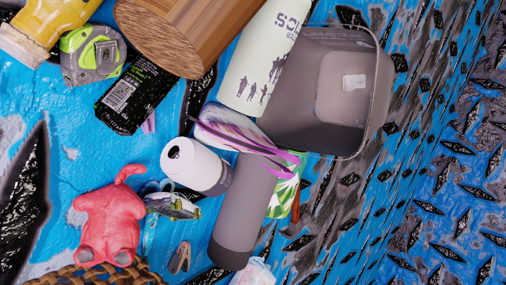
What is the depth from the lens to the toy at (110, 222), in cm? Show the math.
Edges: (125, 165), (124, 267)
Physical size across the line of sight ≈ 13.1 cm
Size in pixels = √((125 − 124)² + (267 − 165)²) = 102 px
Focal length ≈ 360 px
Distance from the camera = focal length × physical size / size in pixels = 360 × 13.1 / 102 = 46.2 cm
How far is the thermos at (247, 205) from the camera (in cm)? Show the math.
Edges: (261, 155), (223, 268)
Physical size across the line of sight ≈ 21.8 cm
Size in pixels = √((261 − 223)² + (268 − 155)²) = 119 px
Distance from the camera = focal length × physical size / size in pixels = 360 × 21.8 / 119 = 65.9 cm
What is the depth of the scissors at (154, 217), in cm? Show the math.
Edges: (173, 180), (142, 255)
Physical size across the line of sight ≈ 12.3 cm
Size in pixels = √((173 − 142)² + (255 − 180)²) = 81 px
Distance from the camera = focal length × physical size / size in pixels = 360 × 12.3 / 81 = 54.7 cm
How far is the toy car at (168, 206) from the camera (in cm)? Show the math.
Edges: (146, 208), (200, 208)
Physical size across the line of sight ≈ 8.0 cm
Size in pixels = 200 − 146 = 54 px
Distance from the camera = focal length × physical size / size in pixels = 360 × 8.0 / 54 = 53.3 cm
